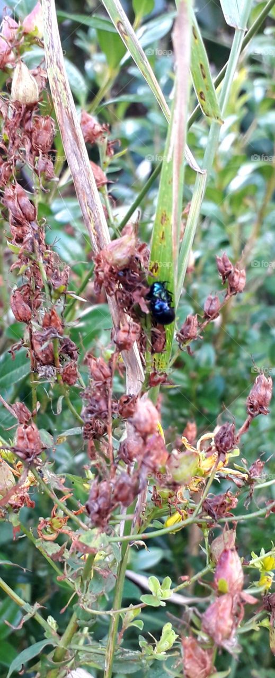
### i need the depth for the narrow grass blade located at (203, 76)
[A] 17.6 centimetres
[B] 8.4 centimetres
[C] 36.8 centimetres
A

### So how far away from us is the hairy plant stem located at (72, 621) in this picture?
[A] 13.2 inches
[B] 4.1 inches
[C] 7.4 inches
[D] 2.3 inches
C

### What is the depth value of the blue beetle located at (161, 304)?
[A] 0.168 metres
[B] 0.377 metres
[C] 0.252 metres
A

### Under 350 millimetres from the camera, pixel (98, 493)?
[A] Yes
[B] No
A

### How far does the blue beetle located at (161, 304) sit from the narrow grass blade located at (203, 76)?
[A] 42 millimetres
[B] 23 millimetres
A

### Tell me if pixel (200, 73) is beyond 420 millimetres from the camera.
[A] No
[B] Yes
A

